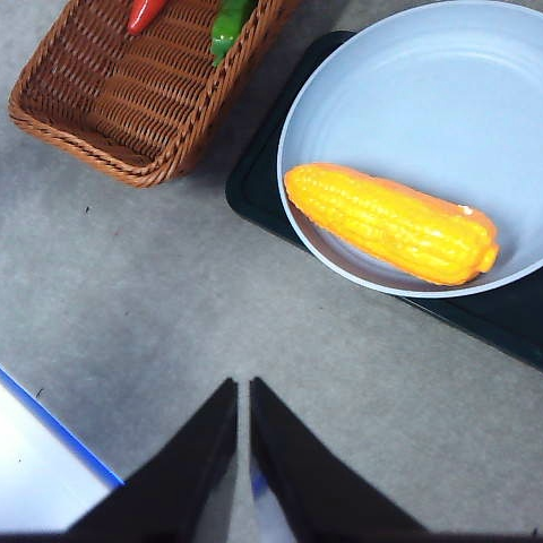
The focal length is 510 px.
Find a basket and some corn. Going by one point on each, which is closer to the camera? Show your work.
Basket: at (136, 102), depth ≈ 44.7 cm
Corn: at (390, 222), depth ≈ 29.3 cm
Compare the depths: 29.3 < 44.7
Closer to the camera: corn
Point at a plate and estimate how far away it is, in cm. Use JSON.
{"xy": [458, 102], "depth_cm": 34.3}
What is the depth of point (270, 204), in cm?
37.8
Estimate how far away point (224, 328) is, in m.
0.364
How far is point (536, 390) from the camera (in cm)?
28.2
